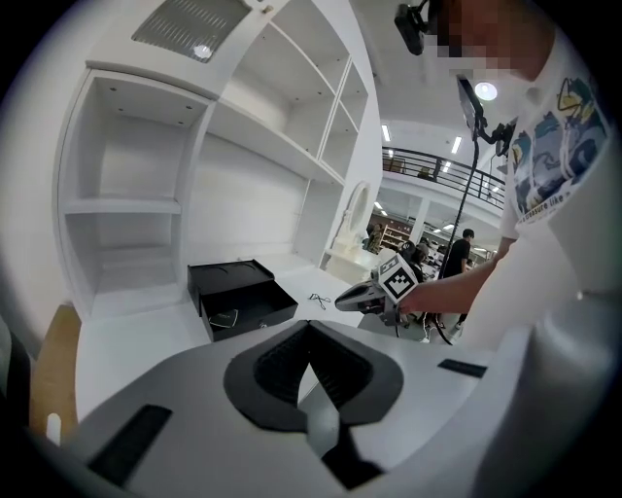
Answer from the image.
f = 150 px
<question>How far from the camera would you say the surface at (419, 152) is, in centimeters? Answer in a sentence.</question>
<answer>Seen from the camera, the surface at (419, 152) lies at a depth of 315 centimeters.</answer>
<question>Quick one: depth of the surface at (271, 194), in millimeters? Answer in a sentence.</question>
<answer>From the lens, the surface at (271, 194) is about 701 millimeters away.</answer>
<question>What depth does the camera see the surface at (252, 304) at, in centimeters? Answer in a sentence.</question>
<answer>The surface at (252, 304) appears at a camera distance of 41 centimeters.</answer>
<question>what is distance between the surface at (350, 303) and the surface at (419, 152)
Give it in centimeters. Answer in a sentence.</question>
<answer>The actual distance between the surface at (350, 303) and the surface at (419, 152) is close to 508 centimeters.</answer>
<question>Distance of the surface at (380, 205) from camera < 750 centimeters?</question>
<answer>Yep</answer>
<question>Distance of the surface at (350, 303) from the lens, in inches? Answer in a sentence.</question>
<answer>Seen from the camera, the surface at (350, 303) lies at a depth of 13 inches.</answer>
